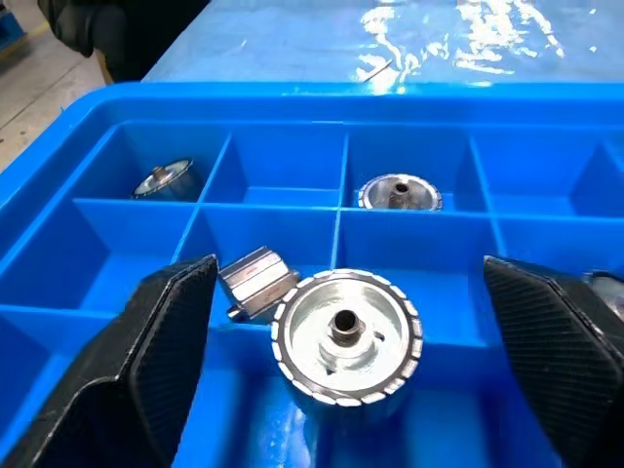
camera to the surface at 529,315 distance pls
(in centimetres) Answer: 8.0 cm
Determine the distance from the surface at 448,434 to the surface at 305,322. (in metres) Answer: 0.058 m
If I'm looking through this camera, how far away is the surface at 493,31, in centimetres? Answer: 33.1 cm
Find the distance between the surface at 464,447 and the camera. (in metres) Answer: 0.112 m
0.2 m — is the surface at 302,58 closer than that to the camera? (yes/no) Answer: No
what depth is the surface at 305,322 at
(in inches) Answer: 4.1 in
